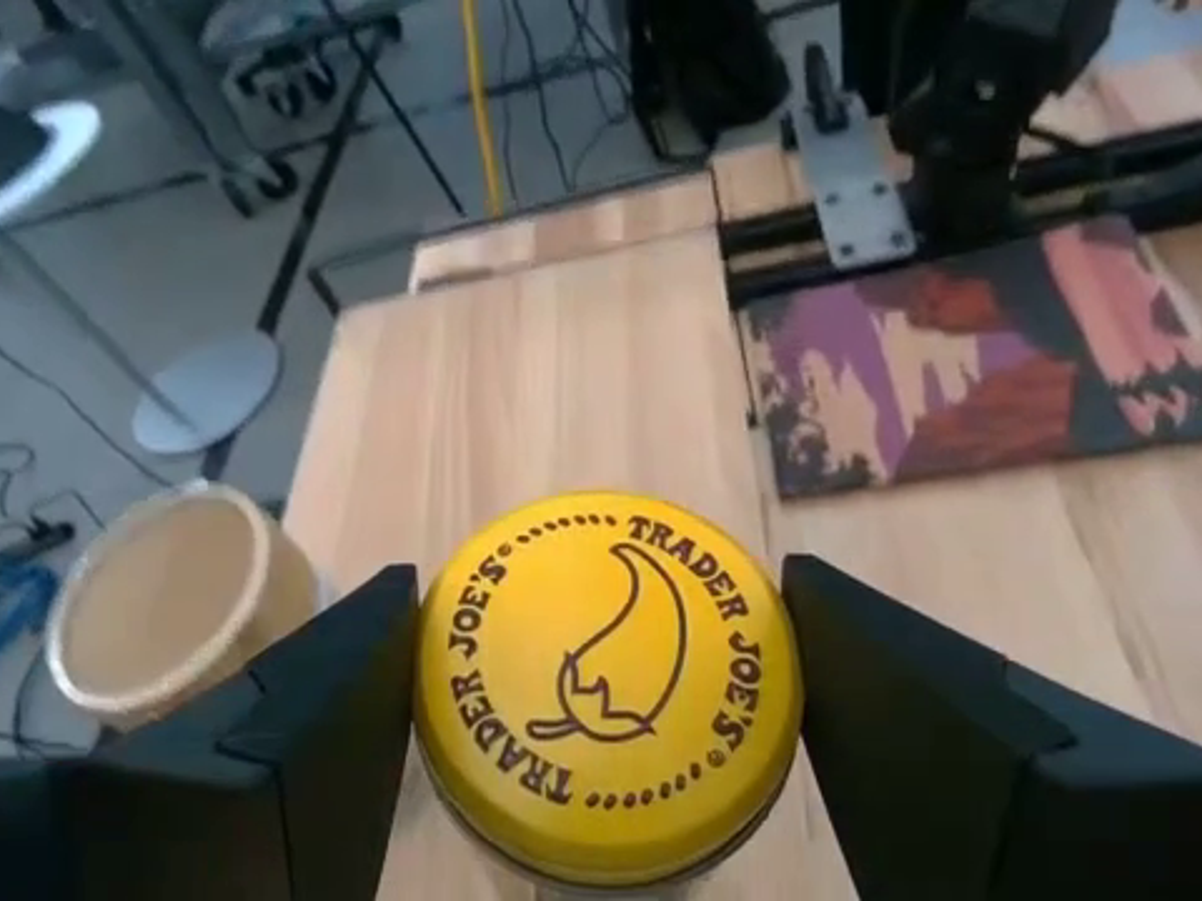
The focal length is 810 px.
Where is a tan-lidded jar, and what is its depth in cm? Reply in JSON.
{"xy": [191, 586], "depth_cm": 18.6}
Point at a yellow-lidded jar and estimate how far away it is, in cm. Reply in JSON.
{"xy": [609, 674], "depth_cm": 9.4}
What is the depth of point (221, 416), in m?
1.878
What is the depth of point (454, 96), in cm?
253.2
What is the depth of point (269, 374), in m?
1.931
